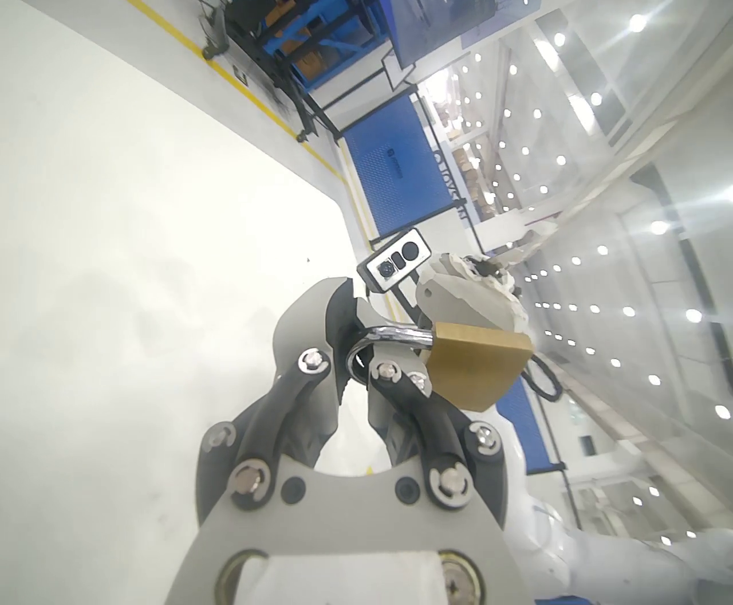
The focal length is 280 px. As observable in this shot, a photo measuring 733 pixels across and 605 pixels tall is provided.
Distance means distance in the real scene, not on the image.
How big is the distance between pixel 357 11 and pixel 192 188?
2.45 metres

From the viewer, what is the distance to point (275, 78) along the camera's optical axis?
213.4 centimetres

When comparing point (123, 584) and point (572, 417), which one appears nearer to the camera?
point (123, 584)

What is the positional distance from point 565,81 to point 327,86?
3.17 metres

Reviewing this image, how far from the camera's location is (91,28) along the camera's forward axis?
92.3 centimetres

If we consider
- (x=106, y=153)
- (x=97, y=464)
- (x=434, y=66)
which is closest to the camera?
(x=97, y=464)

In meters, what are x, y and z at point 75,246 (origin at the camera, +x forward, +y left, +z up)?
(0.195, 0.213, 0.042)

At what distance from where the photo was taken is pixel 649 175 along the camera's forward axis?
3.04 m

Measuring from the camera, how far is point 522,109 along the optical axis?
170.00 inches

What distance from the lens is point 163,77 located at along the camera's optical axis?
4.019 ft

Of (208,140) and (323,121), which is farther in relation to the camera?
(323,121)

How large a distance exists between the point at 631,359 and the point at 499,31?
526.1cm

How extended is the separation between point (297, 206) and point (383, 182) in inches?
122.92

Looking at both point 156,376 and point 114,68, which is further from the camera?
point 114,68

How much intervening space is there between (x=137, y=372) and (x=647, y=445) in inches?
254.92

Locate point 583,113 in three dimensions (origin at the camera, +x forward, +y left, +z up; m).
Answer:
(3.317, -2.985, 2.470)

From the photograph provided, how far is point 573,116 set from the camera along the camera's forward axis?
3452 millimetres

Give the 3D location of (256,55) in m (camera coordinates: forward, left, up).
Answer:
(1.932, 0.739, 1.832)

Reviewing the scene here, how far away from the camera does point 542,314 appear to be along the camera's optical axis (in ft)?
19.65

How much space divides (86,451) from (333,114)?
3898mm

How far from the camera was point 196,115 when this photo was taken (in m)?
0.35

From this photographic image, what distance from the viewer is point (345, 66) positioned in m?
2.61

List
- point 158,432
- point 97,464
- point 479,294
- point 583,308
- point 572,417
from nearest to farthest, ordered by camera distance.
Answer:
point 479,294
point 97,464
point 158,432
point 572,417
point 583,308
